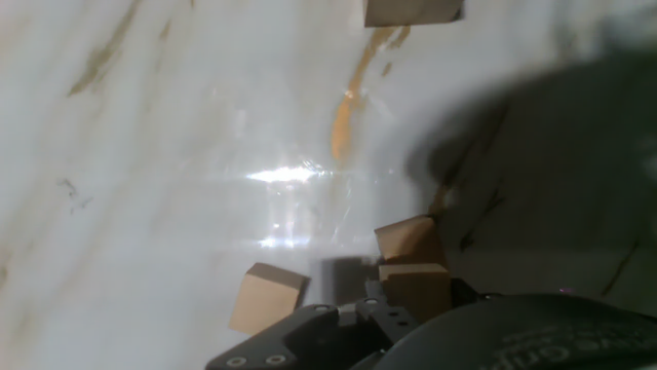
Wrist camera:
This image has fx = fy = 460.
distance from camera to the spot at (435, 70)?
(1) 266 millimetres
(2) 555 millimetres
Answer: 1
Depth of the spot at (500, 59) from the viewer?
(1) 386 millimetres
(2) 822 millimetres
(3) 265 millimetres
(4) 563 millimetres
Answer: 3
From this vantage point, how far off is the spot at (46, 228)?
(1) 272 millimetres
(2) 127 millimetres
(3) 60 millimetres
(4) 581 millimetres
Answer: 1
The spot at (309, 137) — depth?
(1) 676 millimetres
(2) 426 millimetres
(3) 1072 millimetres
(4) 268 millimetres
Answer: 4
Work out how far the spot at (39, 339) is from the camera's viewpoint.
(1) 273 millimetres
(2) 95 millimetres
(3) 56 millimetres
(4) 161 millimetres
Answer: 1
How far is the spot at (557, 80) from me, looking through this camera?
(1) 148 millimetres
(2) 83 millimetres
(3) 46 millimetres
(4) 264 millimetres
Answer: 4
